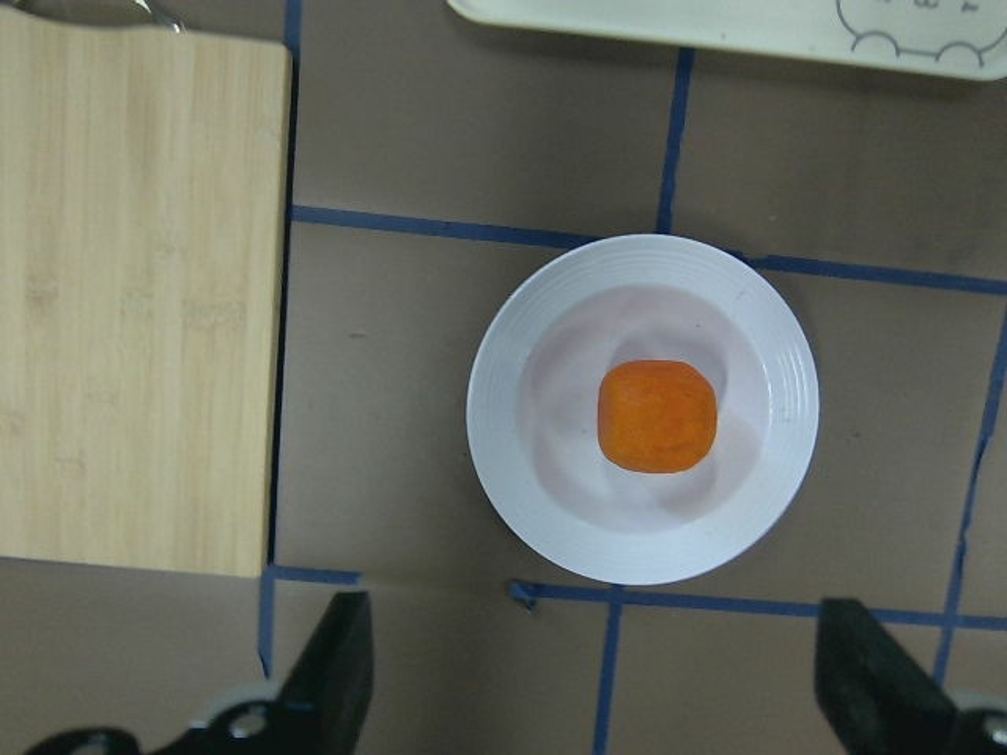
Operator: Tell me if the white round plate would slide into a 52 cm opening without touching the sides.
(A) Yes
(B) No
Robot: A
